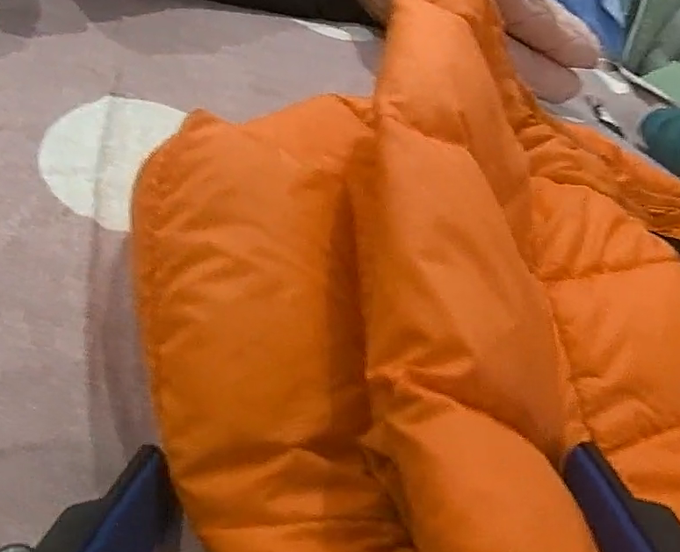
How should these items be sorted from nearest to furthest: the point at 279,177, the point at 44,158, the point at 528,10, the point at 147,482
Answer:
1. the point at 147,482
2. the point at 279,177
3. the point at 44,158
4. the point at 528,10

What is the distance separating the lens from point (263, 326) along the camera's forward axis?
102 millimetres

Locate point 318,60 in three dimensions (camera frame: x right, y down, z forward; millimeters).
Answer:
(-12, -117, 276)

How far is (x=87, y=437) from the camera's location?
109mm

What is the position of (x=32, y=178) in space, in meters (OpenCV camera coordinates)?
(-0.098, -0.032, 0.149)

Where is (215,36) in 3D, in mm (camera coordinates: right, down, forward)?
(-64, -122, 250)

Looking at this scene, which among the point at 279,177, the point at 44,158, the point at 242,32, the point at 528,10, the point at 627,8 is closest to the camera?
the point at 279,177

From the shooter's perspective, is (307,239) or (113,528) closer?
(113,528)

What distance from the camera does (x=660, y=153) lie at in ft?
2.02

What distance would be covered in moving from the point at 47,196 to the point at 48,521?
0.321ft

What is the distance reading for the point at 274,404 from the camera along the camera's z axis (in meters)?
0.10

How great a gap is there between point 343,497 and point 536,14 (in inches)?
14.31

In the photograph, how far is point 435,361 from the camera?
88mm

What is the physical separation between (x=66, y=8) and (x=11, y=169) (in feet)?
0.42

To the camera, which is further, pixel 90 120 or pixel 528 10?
pixel 528 10

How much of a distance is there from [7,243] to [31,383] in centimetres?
4.5

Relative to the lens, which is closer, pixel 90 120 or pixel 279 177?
pixel 279 177

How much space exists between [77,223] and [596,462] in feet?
0.49

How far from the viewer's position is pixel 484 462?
0.08 meters

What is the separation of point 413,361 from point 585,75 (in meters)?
0.84

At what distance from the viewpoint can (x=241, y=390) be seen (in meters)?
0.10

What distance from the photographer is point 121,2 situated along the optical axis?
0.24m

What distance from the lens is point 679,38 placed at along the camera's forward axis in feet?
4.18
